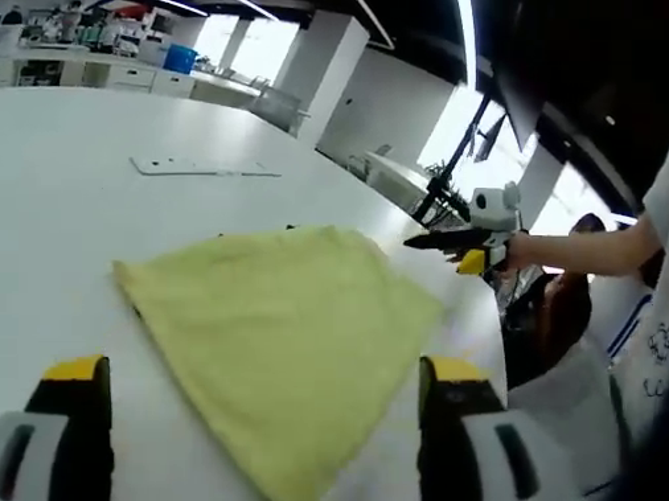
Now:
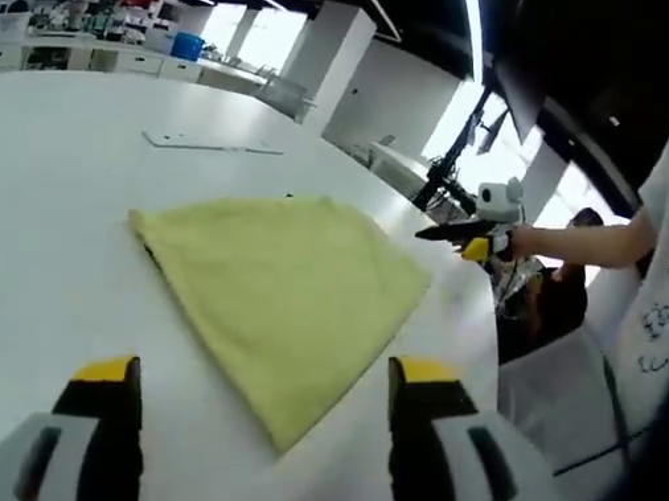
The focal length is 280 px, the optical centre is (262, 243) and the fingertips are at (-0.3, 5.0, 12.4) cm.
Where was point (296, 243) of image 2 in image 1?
[299, 286]
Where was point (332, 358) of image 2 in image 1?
[339, 419]
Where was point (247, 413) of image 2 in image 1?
[253, 492]
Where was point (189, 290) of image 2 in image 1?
[181, 356]
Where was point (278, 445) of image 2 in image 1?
out of view
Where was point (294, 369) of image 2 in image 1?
[299, 438]
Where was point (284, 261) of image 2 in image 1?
[286, 310]
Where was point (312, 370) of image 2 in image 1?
[319, 436]
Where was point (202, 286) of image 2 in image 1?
[195, 350]
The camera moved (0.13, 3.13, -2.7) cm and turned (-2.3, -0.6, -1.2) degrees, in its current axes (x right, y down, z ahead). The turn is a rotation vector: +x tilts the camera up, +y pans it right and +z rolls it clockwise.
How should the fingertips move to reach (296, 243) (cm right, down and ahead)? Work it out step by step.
Match in image 1: (299, 286)
Lens distortion: small
Corrected for the turn = (299, 286) rotated by (2.3, 0.6, 1.2) degrees = (301, 275)
Shift in y = 275 − 243 = 32 px
Pixels from centre = 275 − 243 = 32 px
Depth = (focal length × move down − pixels from centre × move ahead) / shift = (280 × 3.13 − 32 × (-2.7)) / 32 = (876.4 − (-86.4)) / 32 = 962.8 / 32 = 30.1 cm
Right of the camera = (x − centre x) × depth / focal length = (296 − 262) × 30.1 / 280 = 3.7 cm
Down from the camera = (y − centre y) × depth / focal length = (243 − 243) × 30.1 / 280 = 0.0 cm
Offset = (right, down, depth) − fingertips = (3.7, 0.0, 30.1) − (-0.3, 5.0, 12.4) = (4.0, -5.0, 17.7) cm
Is that point where the fingertips would close? no
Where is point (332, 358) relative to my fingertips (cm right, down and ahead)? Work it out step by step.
Match in image 1: (339, 419)
Lens distortion: too large to triangulate
Depth ≈ 19.4 cm
Right of the camera ≈ 5.3 cm
Down from the camera ≈ 8.7 cm
Offset = (right, down, depth) − fingertips = (5.3, 8.7, 19.4) − (-0.3, 5.0, 12.4) = (5.6, 3.7, 7.0) cm
Is that point where the fingertips would close? no
